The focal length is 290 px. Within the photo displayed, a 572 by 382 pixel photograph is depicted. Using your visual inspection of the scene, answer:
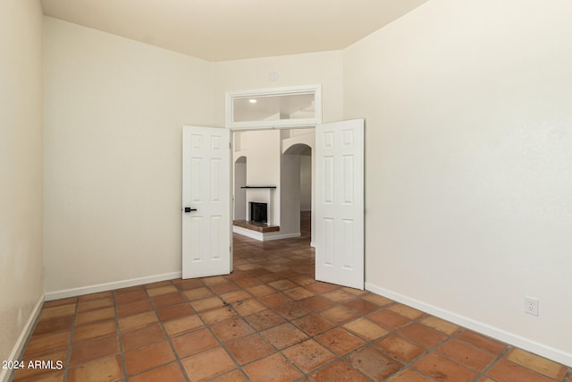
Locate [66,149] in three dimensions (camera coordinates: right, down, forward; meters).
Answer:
(-2.40, -0.45, 3.12)

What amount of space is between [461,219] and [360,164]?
124 cm

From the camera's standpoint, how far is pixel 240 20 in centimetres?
309

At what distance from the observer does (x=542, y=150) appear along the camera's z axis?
2.06m

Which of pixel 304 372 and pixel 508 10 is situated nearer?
pixel 304 372

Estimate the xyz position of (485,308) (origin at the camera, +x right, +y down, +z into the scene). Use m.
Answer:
(1.67, 0.98, 2.38)

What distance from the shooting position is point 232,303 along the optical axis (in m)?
3.00

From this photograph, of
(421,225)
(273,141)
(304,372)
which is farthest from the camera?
(273,141)

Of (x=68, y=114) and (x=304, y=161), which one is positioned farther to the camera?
(x=304, y=161)

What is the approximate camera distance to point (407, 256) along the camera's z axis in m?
2.99

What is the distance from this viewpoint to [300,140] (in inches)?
238

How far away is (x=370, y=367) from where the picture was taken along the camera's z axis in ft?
6.37

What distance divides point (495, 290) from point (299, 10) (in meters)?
3.14

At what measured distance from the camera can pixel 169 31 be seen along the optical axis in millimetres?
3311

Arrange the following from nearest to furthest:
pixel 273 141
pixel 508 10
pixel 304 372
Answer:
pixel 304 372, pixel 508 10, pixel 273 141

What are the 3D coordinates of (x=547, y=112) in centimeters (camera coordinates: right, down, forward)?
(187, -56, 204)

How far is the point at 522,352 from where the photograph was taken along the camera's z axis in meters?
2.12

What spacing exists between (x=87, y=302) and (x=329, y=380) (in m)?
2.67

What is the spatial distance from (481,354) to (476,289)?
0.53m

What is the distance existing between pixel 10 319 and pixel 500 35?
4145 mm

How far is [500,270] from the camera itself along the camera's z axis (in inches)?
90.0

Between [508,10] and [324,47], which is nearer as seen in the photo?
[508,10]

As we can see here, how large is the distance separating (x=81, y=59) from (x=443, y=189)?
4.07 m
